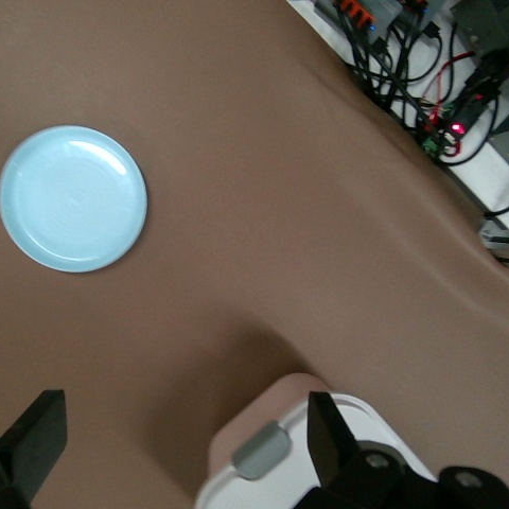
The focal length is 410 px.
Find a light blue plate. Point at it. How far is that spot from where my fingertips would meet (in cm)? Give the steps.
Where the fingertips would meet: pixel (186, 414), depth ≈ 16.4 cm
Light blue plate: pixel (73, 196), depth ≈ 53.7 cm
Ahead = object depth - fingertip depth = 53.7 - 16.4 = 37.3 cm
Right of the fingertips ≈ -17.1 cm
Down from the fingertips ≈ -14.4 cm
Straight-line distance = sqrt(ahead^2 + right^2 + down^2) = sqrt(37.3^2 + (-17.1)^2 + (-14.4)^2) = 43.5 cm
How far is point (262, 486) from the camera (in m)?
0.434
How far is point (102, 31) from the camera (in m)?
0.526
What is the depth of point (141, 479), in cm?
58.8
